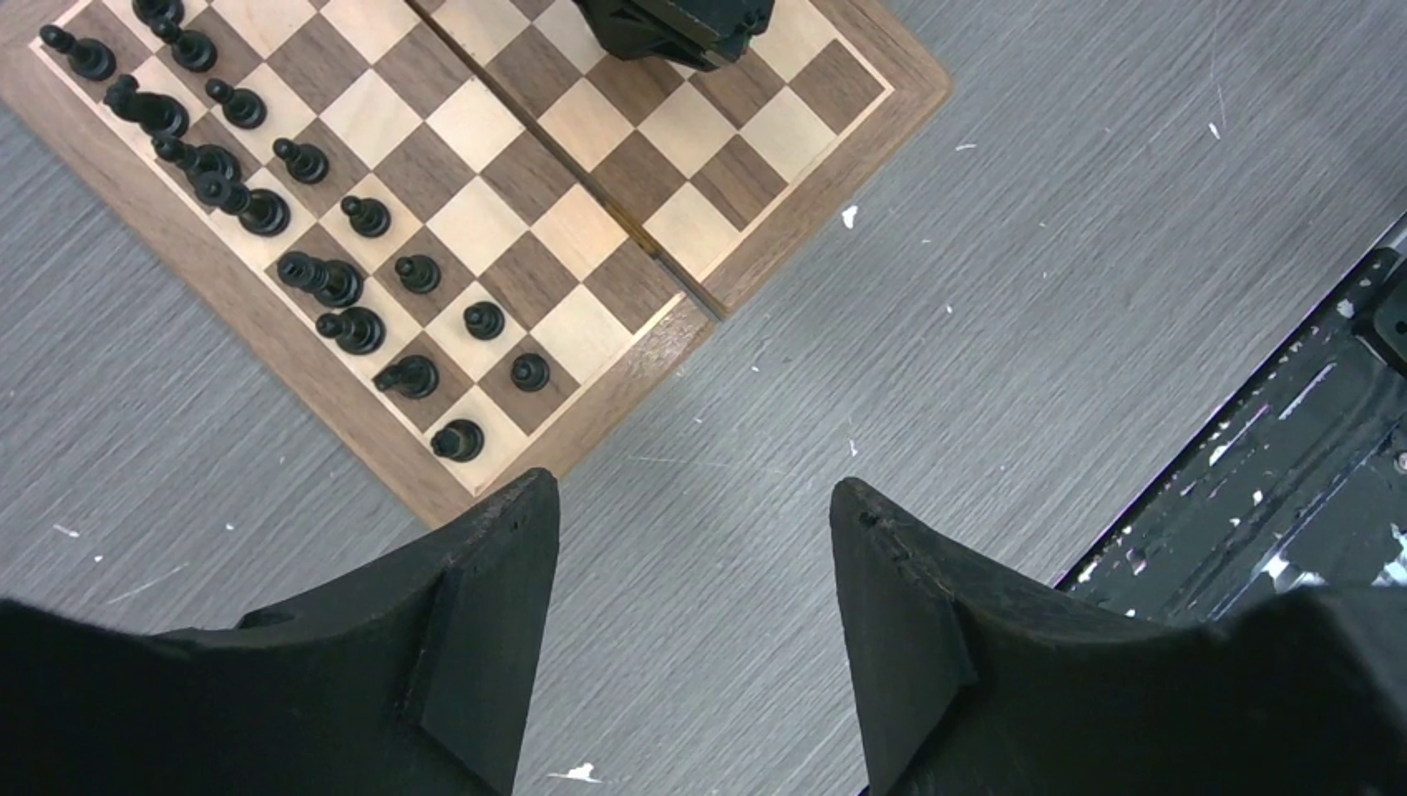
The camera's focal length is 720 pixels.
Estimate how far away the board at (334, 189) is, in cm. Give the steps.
Physical span ≈ 14.2 cm
Edges: (214, 309), (462, 63)
Span in the image = sqrt((462 - 214)^2 + (309 - 63)^2) = 349 px
Distance from the camera = focal length * physical span / span in the image = 720 * 14.2 / 349 = 29.3 cm
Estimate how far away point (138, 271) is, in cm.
30.8
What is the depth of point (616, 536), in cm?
32.1
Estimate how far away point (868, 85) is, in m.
0.304
